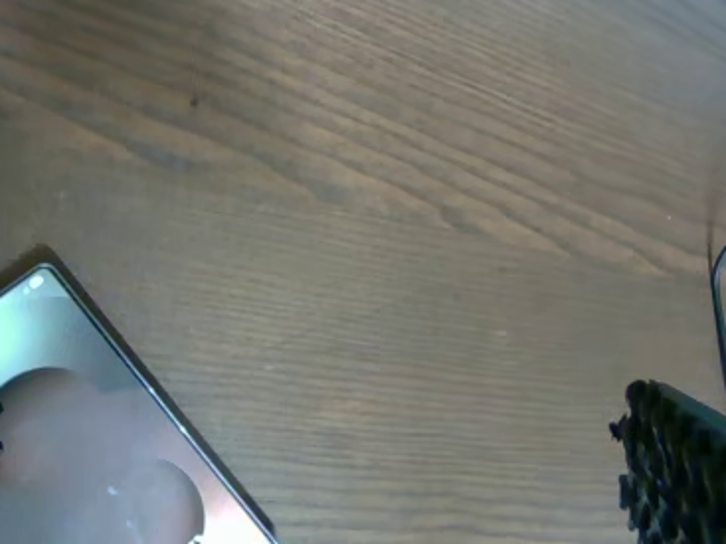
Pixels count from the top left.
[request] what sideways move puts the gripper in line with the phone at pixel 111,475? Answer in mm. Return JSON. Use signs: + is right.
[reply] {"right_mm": -81}
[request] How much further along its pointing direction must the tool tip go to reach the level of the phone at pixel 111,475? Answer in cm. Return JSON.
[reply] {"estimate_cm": 10.4}
